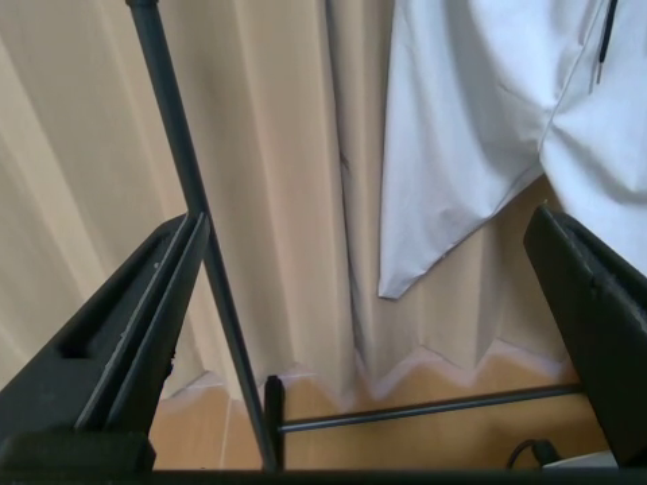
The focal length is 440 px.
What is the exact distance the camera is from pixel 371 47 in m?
0.558

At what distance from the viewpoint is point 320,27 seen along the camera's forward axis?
0.525 m

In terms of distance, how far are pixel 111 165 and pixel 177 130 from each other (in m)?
0.283

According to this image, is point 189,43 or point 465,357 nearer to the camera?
point 189,43

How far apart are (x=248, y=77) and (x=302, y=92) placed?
0.097m

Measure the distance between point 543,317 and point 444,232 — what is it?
1.117 feet

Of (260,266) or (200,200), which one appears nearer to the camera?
(200,200)

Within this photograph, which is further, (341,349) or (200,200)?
(341,349)

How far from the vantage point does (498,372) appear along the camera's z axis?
0.914 metres

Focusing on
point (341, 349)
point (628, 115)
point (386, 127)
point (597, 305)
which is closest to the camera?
point (597, 305)

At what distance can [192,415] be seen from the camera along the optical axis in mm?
931

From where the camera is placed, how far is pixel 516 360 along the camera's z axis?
3.034 feet

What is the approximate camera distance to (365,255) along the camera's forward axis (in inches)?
28.98

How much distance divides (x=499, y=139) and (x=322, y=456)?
2.100 ft

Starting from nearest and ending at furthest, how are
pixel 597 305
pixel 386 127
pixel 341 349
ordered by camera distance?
pixel 597 305, pixel 386 127, pixel 341 349

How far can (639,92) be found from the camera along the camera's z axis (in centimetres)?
41.0

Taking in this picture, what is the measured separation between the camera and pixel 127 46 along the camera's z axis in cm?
56.8

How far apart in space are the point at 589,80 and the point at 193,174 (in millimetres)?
410

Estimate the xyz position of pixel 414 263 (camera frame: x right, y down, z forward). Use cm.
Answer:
(15.1, 3.4, 72.9)

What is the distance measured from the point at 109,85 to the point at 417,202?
1.523ft

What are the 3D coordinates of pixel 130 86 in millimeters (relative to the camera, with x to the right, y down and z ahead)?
(-266, -215, 608)

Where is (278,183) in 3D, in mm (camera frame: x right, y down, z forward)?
(-73, -96, 715)

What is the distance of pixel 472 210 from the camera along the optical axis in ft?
2.080
